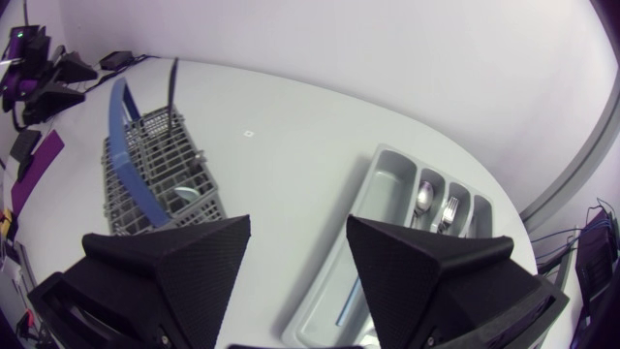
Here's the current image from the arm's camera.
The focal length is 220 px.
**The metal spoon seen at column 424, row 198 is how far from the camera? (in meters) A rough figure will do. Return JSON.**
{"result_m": 0.36}

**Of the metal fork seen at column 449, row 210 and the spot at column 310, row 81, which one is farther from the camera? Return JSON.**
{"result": "spot at column 310, row 81"}

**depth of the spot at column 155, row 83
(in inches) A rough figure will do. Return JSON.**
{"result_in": 24}

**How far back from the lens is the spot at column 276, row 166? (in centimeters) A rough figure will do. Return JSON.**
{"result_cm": 41}

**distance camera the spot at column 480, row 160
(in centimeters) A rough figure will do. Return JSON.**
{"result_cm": 55}

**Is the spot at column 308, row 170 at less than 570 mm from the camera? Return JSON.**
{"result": true}

